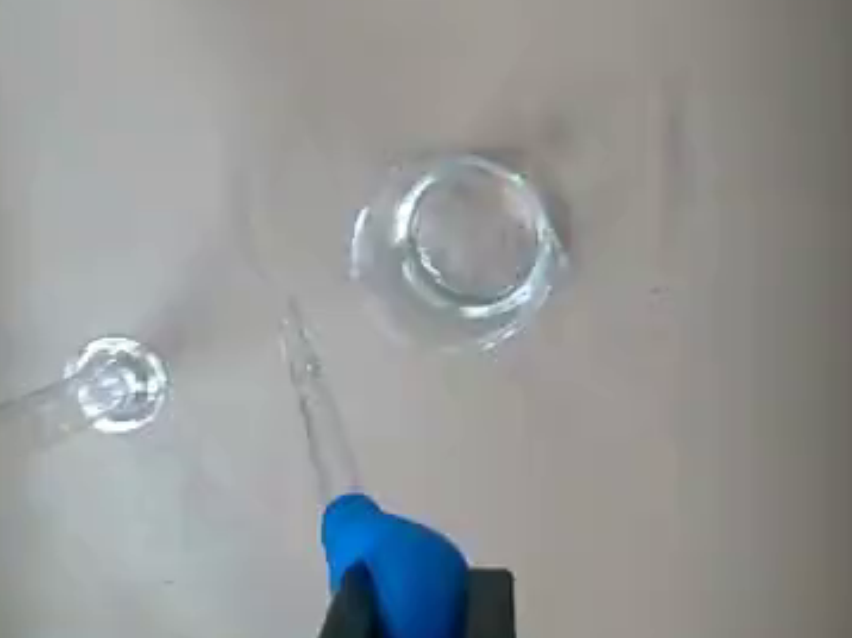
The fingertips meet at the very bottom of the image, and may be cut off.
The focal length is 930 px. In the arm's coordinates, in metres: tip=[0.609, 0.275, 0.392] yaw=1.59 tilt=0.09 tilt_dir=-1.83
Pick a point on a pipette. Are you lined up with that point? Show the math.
Pipette: at (362, 510)
Going straight down, the gripper lands at: (431, 612)
Offset right in the picture ≈ -0.012 m
Offset up in the picture ≈ 0.017 m
Picture right, in the arm's axes = (cos(yaw), sin(yaw)) = (cos(1.59), sin(1.59)) = (-0.019, 1.000)
Picture up, in the arm's axes = (-sin(yaw), cos(yaw)) = (-1.000, -0.019)
Move = offset right · picture right + offset up · picture up = -0.012 · (-0.019, 1.000) + 0.017 · (-1.000, -0.019) = (-0.017, -0.012) m
Target = tip + move = (0.609, 0.275) + (-0.017, -0.012) = (0.592, 0.263) m
Length of the move = √((-0.017)² + (-0.012)²) = 0.021 m
Lined up (within 0.02 m)? 0.021 ≥ 0.02, so no
